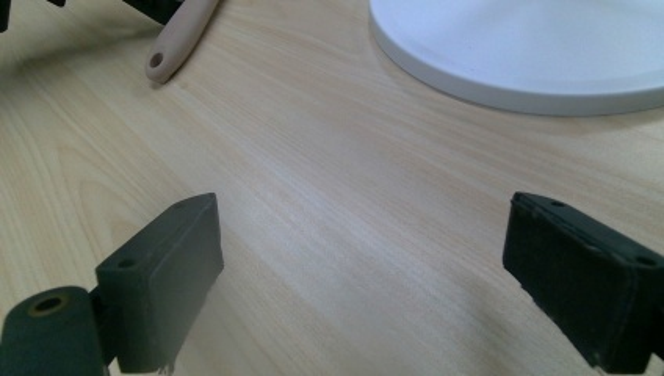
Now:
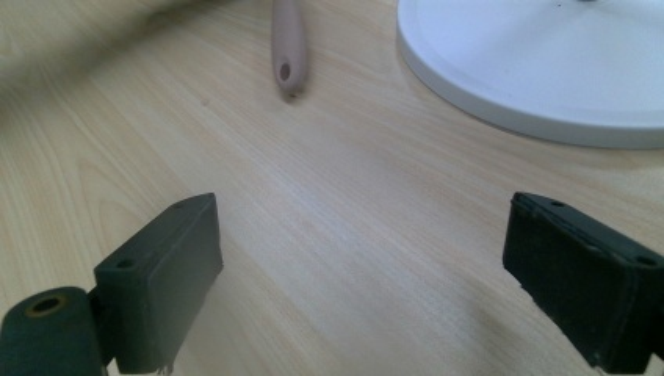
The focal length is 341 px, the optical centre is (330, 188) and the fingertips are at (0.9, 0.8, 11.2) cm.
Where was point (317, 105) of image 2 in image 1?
[291, 85]
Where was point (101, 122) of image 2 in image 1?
[78, 106]
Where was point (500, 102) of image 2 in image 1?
[465, 77]
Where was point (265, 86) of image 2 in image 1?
[241, 68]
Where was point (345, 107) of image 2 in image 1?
[318, 85]
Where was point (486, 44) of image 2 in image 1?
[451, 23]
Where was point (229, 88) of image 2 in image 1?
[206, 71]
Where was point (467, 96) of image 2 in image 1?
[434, 72]
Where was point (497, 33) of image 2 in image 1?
[461, 13]
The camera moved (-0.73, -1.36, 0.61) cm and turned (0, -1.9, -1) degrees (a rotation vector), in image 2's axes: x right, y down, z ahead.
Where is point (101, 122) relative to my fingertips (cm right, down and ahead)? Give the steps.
Match in image 1: (78, 106)
Lens distortion: small, but the parallax is too slight for a reliable depth
Estimated depth ≈ 21.9 cm
Right of the camera ≈ -14.9 cm
Down from the camera ≈ -4.3 cm
From the fingertips = (right, down, depth) − fingertips = (-14.9, -4.3, 21.9) − (0.9, 0.8, 11.2) = (-15.8, -5.1, 10.7) cm
Between the fingers? no
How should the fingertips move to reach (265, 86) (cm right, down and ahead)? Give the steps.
Match in image 1: (241, 68)
Lens distortion: small
Corrected for the turn = (241, 68) rotated by (0, 1.9, 1) degrees = (255, 68)
Disparity in y = 68 − 86 = -18 px
Pixels from centre = 68 − 188 = -120 px
Depth = (focal length × move down − pixels from centre × move ahead) / disparity = (341 × (-1.36) − (-120) × 0.61) / (-18) = (-463.76 − (-73.2)) / (-18) = -390.56 / (-18) = 21.7 cm
Right of the camera = (x − centre x) × depth / focal length = (265 − 330) × 21.7 / 341 = -4.1 cm
Down from the camera = (y − centre y) × depth / focal length = (86 − 188) × 21.7 / 341 = -6.5 cm
From the fingertips = (right, down, depth) − fingertips = (-4.1, -6.5, 21.7) − (0.9, 0.8, 11.2) = (-5.0, -7.3, 10.5) cm
Between the fingers? no
